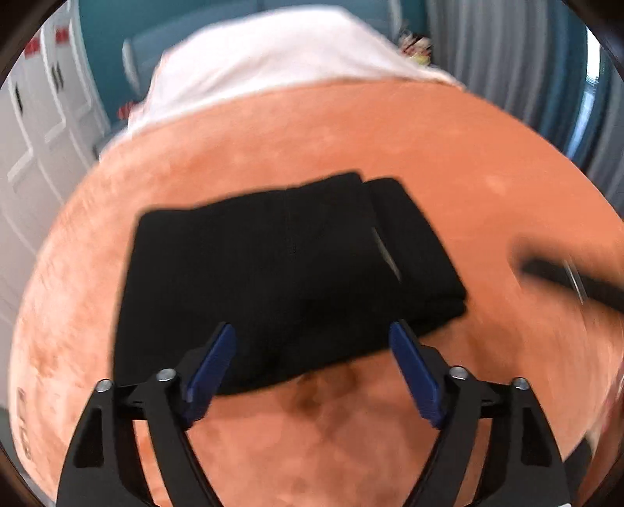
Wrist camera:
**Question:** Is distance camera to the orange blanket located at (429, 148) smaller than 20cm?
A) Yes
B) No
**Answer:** B

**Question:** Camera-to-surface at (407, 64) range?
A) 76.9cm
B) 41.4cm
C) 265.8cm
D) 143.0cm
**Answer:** A

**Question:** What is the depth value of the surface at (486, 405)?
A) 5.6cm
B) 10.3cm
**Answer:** A

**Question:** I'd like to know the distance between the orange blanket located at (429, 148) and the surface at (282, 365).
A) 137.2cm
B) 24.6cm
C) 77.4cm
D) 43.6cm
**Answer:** D

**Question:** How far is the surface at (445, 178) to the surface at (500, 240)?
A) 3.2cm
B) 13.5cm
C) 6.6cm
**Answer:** B

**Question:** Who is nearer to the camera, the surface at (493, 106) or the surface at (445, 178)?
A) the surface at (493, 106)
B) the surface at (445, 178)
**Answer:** B

